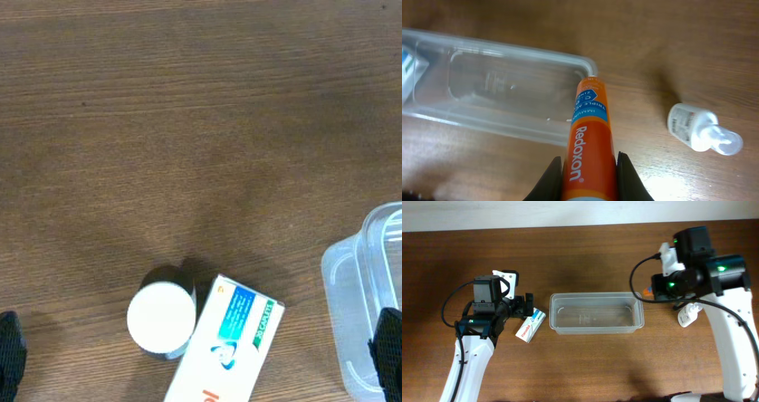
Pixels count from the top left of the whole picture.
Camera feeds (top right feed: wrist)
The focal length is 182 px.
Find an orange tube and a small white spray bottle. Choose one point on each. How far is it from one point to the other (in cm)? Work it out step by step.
Orange tube: at (589, 128), depth: about 9.5 cm
Small white spray bottle: at (701, 131), depth: about 25.1 cm
Offset in the image plane: about 16.8 cm
Depth offset = 25.1 - 9.5 = 15.6 cm
Total distance = sqrt(offset in the image plane^2 + depth offset^2) = sqrt(16.8^2 + 15.6^2) = 22.9 cm
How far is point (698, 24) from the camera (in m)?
0.332
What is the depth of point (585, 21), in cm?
34.7
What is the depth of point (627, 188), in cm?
6.2
